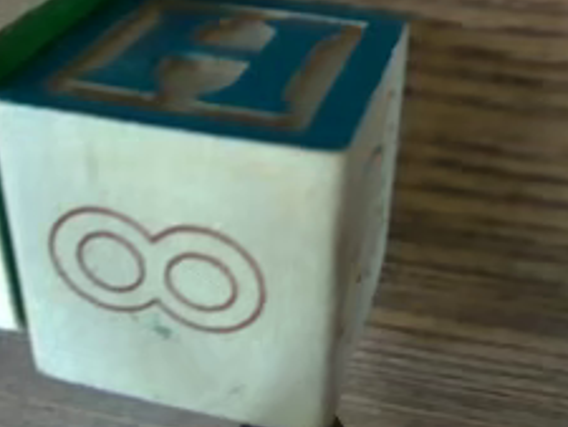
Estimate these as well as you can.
The spot at column 64, row 415 is at a depth of 13.5 centimetres.
The spot at column 200, row 352 is at a depth of 7.2 centimetres.
The spot at column 468, row 127 is at a depth of 8.7 centimetres.
